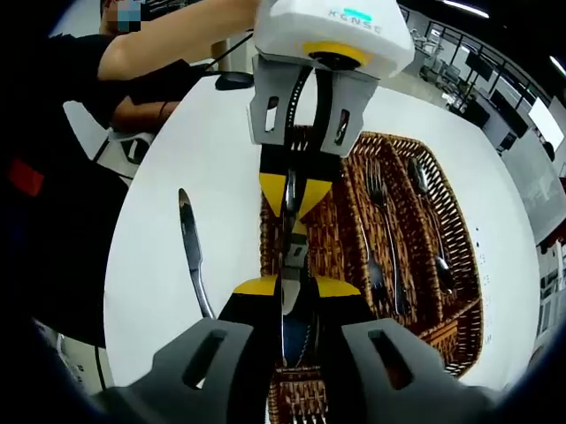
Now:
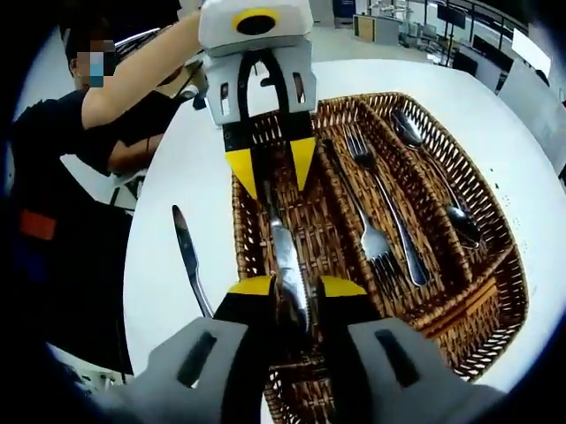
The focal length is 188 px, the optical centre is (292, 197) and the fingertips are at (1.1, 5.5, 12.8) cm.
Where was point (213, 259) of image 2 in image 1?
[217, 257]
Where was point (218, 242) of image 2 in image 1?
[225, 241]
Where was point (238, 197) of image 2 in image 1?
[266, 210]
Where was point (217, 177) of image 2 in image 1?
[233, 172]
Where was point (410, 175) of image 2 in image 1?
[414, 223]
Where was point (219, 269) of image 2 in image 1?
[224, 270]
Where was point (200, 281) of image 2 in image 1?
[201, 278]
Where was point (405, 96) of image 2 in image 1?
[425, 147]
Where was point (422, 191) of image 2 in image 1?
[419, 239]
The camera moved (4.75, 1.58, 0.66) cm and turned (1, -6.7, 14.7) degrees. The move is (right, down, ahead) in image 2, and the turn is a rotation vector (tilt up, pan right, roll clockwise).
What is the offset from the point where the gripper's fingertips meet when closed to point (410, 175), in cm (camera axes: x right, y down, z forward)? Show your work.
Match in image 1: (414, 223)
Lens distortion: too large to triangulate
Depth ~ 15.8 cm
Right of the camera ~ 11.6 cm
Down from the camera ~ -2.2 cm
Offset = (right, down, depth) - fingertips = (11.6, -2.2, 15.8) - (1.1, 5.5, 12.8) = (10.5, -7.7, 3.0) cm
Would closing now pinch that exact spot? no
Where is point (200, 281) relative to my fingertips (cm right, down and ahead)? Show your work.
Match in image 1: (201, 278)
Lens distortion: too large to triangulate
Depth ~ 16.6 cm
Right of the camera ~ -9.8 cm
Down from the camera ~ 9.0 cm
Offset = (right, down, depth) - fingertips = (-9.8, 9.0, 16.6) - (1.1, 5.5, 12.8) = (-10.9, 3.5, 3.8) cm
Would closing now pinch that exact spot? no
